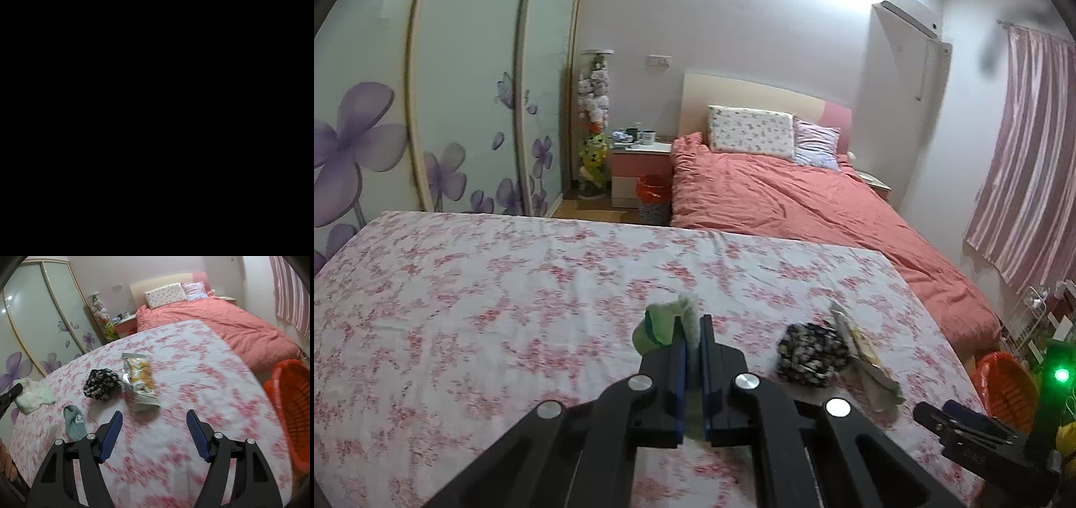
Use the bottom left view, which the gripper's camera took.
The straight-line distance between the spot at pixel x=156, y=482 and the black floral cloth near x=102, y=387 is 18 cm.
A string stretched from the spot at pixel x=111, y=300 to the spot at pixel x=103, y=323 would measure 47 cm.
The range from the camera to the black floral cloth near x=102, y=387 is 21 cm.
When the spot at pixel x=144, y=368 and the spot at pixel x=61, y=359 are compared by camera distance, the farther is the spot at pixel x=61, y=359.
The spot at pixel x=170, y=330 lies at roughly 36 cm from the camera.
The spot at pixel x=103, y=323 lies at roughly 190 cm from the camera.
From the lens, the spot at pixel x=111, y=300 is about 173 cm away.
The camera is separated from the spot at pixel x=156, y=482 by 11 cm.
